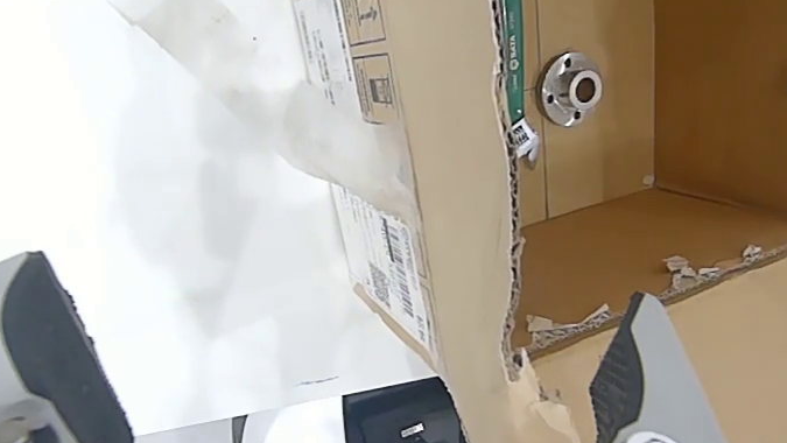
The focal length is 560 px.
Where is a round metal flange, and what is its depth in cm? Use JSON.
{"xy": [571, 89], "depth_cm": 43.2}
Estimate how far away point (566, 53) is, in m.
0.430
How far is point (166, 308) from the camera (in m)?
0.401
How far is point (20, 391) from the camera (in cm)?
8.3
